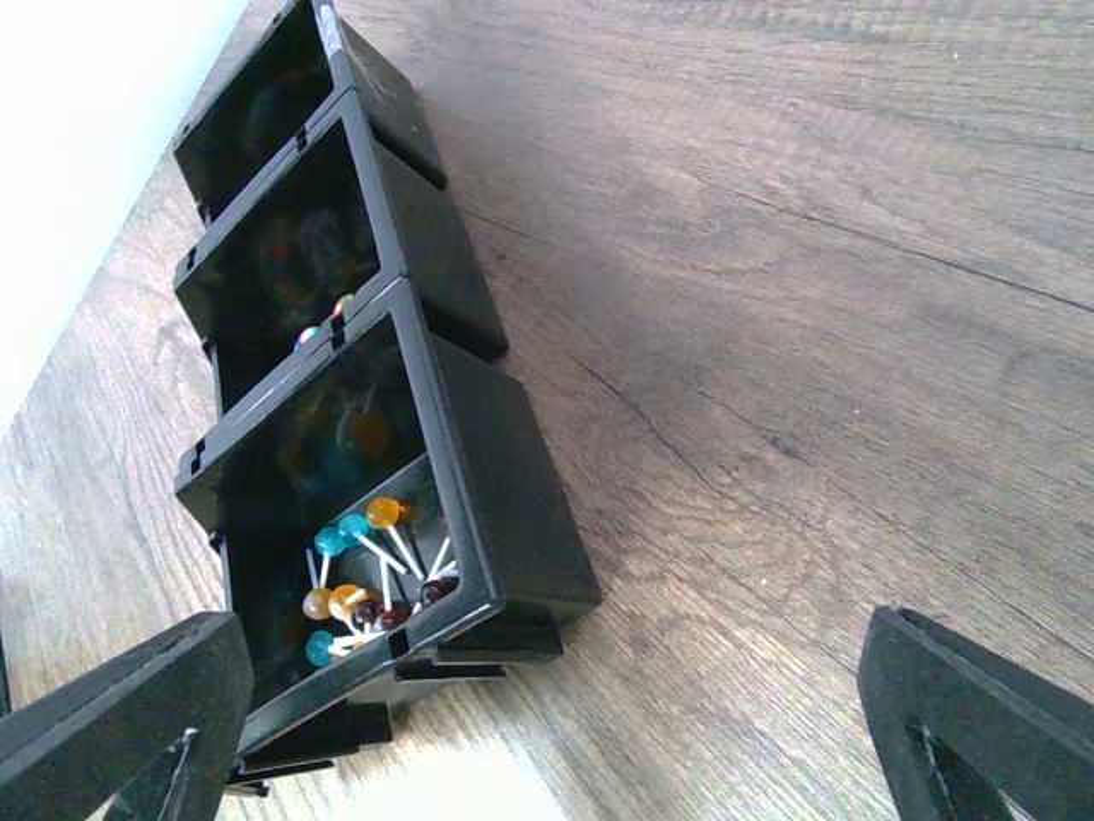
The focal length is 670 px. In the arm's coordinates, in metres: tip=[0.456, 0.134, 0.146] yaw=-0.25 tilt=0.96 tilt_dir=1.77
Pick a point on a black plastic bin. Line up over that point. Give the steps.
Black plastic bin: pixel (310, 59)
Spot straight below the gripper: (791, 669)
Error right in the image: about -0.212 m
Error up in the image: about 0.331 m
Image right, in the arm's axes = (cos(yaw), sin(yaw)) = (cos(-0.25), sin(-0.25)) = (0.969, -0.247)
Image up, in the arm's axes = (-sin(yaw), cos(yaw)) = (0.247, 0.969)
Move = error right * image right + error up * image up = -0.212 * (0.969, -0.247) + 0.331 * (0.247, 0.969) = (-0.124, 0.373) m
Goal = tip + move = (0.456, 0.134) + (-0.124, 0.373) = (0.332, 0.507) m
Distance to move = sqrt((-0.124)^2 + 0.373^2) = 0.393 m
Lined up before moving (within 0.02 m)? 0.393 >= 0.02, so no
